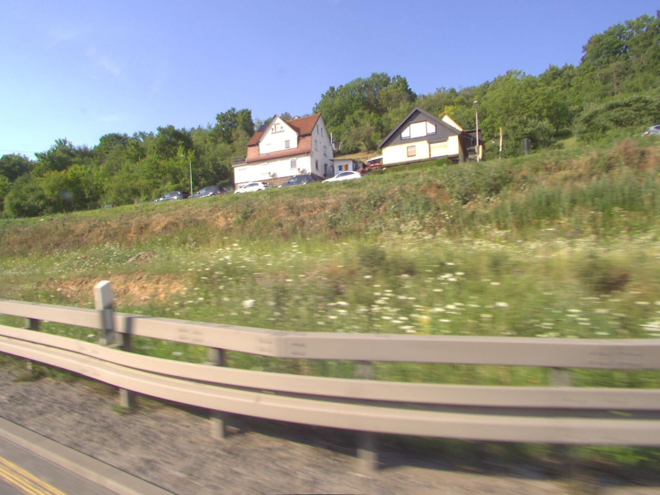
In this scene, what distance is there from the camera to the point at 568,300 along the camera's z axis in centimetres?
604

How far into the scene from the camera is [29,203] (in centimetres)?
6362

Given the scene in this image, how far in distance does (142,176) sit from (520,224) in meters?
67.9

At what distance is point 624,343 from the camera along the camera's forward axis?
5461mm

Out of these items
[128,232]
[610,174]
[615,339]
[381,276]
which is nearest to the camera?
[615,339]

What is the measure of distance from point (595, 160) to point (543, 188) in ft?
13.0

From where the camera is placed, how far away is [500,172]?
21785 mm

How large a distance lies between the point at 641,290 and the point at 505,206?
12.5 m

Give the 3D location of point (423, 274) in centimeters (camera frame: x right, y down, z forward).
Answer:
(193, 53, 846)

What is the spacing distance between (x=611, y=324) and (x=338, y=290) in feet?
16.0

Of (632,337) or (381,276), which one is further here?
(381,276)

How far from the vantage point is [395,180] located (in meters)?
29.7

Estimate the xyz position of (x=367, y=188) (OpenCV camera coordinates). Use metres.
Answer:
(2.41, -3.65, 26.36)

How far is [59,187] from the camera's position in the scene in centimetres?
6461

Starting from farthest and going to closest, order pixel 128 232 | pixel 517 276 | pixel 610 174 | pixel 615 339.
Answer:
pixel 128 232
pixel 610 174
pixel 517 276
pixel 615 339

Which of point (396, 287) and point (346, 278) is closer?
point (396, 287)

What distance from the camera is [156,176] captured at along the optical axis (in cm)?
6992

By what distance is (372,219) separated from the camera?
2243 centimetres

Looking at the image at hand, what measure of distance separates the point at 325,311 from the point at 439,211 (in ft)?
51.8

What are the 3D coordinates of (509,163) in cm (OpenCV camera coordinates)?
(1195, -541, 2752)

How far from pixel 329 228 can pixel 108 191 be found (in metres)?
58.3

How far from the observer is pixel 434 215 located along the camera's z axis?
20.6 meters

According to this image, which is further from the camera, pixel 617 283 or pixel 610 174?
pixel 610 174
